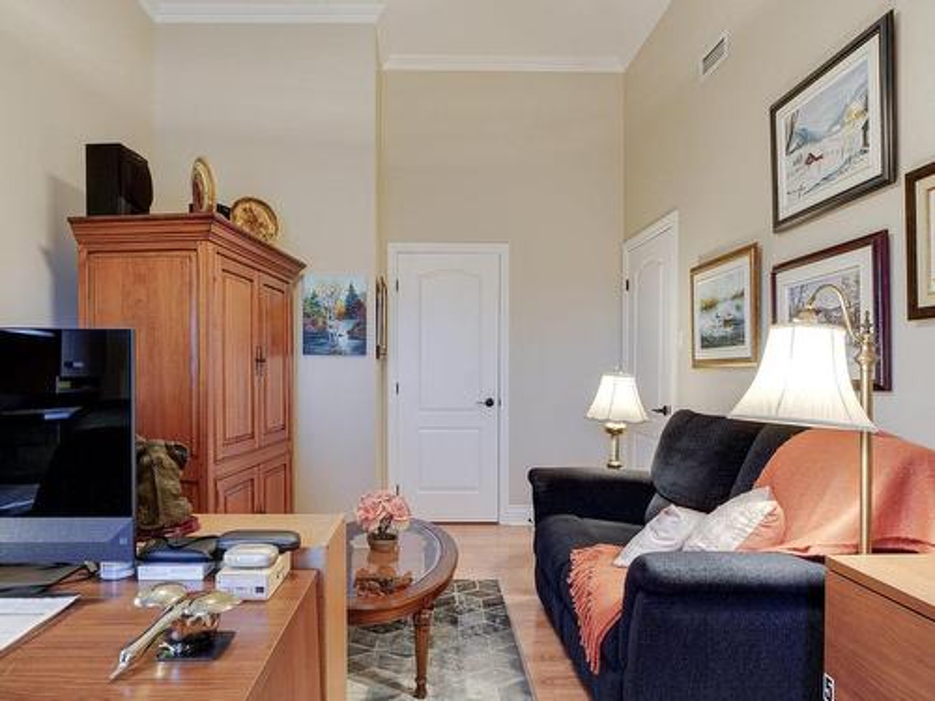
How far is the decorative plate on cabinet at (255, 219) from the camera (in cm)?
341.6
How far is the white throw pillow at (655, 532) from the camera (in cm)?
204.3
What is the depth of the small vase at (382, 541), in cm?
234.4
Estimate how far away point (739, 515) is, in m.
1.744
